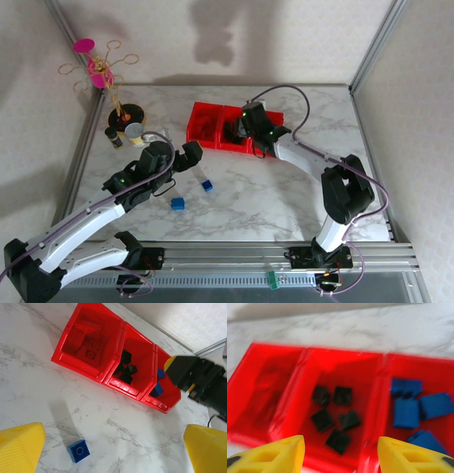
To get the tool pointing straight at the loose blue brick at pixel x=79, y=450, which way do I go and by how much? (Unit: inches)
2.7 inches to the left, 6.6 inches down.
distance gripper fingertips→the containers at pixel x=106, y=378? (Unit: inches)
9.3 inches.
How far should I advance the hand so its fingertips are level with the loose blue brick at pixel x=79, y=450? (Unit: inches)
4.1 inches.
